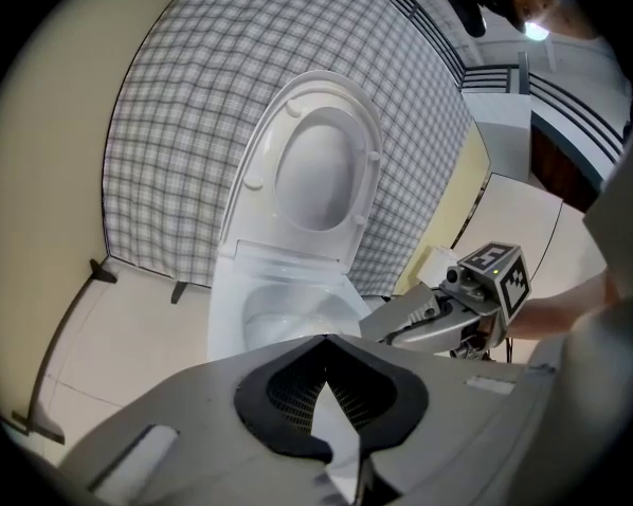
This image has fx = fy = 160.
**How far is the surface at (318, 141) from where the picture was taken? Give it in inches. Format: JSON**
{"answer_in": 14.9}

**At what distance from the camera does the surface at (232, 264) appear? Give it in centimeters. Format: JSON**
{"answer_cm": 32.6}

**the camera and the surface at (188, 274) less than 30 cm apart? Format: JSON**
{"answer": false}

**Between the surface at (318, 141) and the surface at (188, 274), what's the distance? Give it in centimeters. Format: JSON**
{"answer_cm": 77.0}

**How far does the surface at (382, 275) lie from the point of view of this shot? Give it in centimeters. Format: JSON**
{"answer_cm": 114.5}

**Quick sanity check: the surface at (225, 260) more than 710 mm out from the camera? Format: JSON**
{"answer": false}

